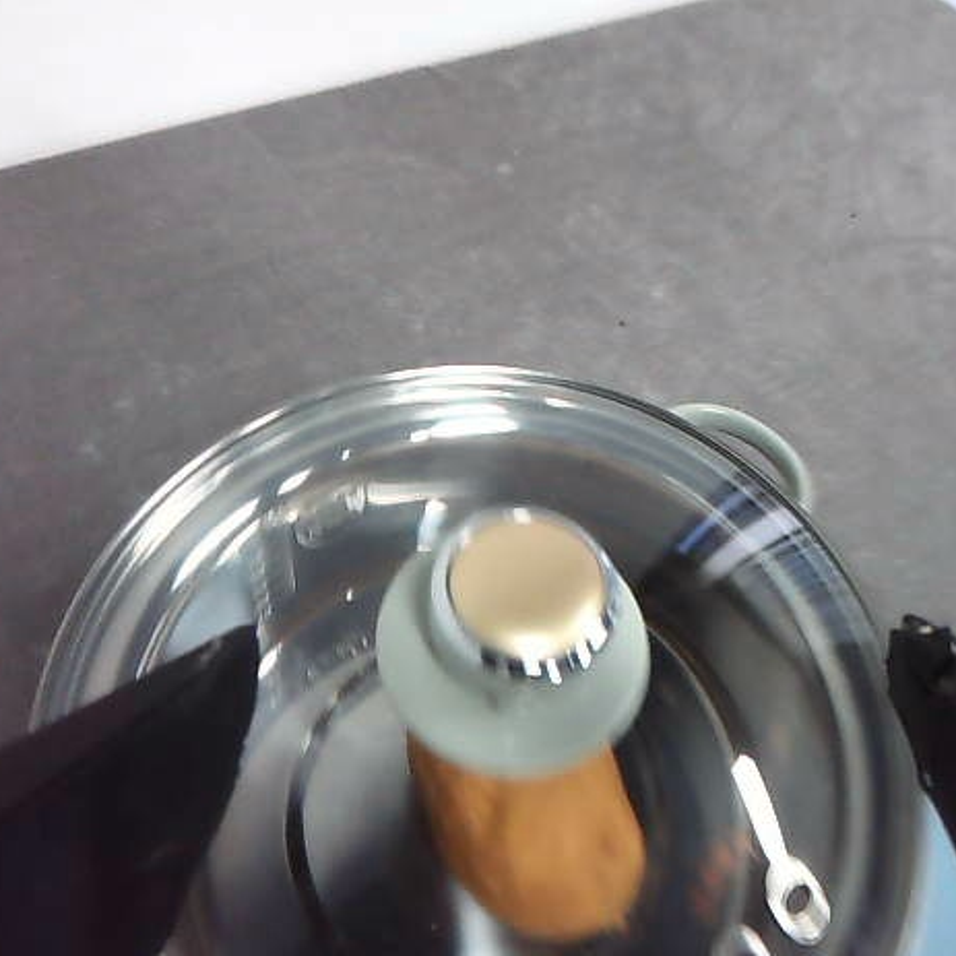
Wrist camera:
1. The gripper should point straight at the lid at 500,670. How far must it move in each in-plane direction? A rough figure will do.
2 cm left, then 5 cm down
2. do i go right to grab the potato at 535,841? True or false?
false
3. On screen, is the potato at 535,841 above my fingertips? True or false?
false
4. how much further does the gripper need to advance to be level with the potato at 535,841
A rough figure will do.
around 11 cm
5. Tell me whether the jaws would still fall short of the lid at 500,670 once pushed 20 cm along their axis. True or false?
false
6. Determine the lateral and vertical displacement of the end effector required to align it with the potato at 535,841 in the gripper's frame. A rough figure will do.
1 cm left, then 13 cm down
